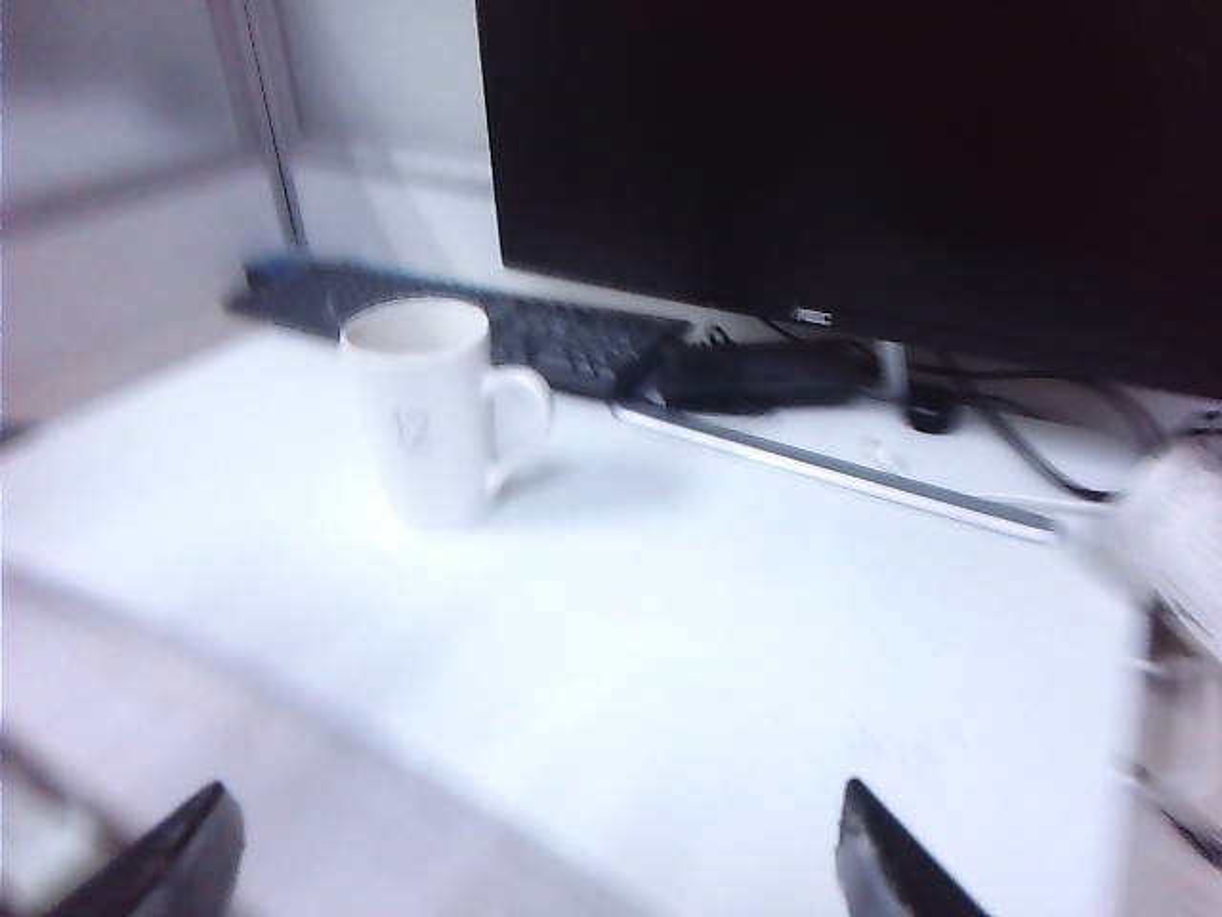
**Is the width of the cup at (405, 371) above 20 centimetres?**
No.

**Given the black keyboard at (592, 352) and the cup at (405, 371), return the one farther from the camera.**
The black keyboard.

